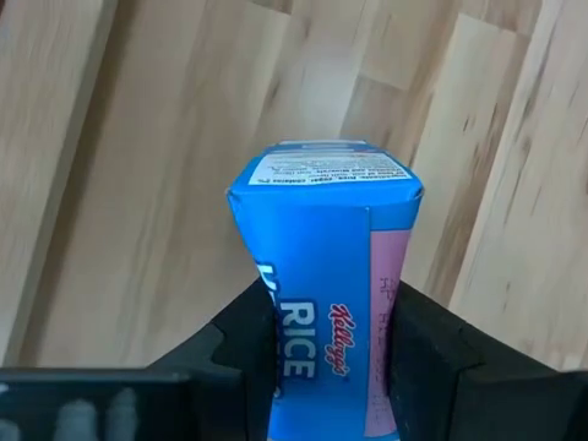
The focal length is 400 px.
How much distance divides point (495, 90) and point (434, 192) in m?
0.066

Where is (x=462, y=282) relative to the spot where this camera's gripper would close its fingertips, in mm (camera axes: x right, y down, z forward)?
(85, 15, 113)

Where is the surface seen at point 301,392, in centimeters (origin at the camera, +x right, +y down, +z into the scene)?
(0.2, 3.8, 8.6)

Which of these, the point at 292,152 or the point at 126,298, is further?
the point at 126,298

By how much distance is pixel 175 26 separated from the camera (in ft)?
0.676

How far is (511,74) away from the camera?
0.218 meters

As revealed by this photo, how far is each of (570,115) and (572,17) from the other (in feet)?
0.175

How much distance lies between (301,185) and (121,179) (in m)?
0.159

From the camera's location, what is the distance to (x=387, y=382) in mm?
88

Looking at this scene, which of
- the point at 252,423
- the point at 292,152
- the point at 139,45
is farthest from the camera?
the point at 139,45

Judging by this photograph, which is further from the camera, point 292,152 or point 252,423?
point 292,152

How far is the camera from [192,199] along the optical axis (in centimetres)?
21.1

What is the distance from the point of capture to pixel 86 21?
160mm

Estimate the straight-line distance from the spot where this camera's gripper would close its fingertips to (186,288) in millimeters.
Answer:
126

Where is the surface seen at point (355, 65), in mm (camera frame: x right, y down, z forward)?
(33, -83, 213)

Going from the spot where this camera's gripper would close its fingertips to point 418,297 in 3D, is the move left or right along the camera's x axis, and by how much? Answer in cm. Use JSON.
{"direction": "right", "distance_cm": 1.8}

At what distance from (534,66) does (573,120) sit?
0.038 metres

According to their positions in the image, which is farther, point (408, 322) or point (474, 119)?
point (474, 119)

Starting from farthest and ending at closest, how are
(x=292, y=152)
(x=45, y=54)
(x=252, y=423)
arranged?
1. (x=45, y=54)
2. (x=292, y=152)
3. (x=252, y=423)

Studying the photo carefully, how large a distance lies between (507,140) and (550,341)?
119mm

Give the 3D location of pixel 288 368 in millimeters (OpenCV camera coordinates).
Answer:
(-1, 32, 85)

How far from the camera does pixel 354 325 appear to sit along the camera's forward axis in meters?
0.082

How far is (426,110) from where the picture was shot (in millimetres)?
216

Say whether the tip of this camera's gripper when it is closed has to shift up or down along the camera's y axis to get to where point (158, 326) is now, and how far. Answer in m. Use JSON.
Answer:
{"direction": "down", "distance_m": 0.037}

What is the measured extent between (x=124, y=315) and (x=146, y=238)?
44 mm

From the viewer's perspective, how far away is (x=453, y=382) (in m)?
0.061

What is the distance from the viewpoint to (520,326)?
226 millimetres
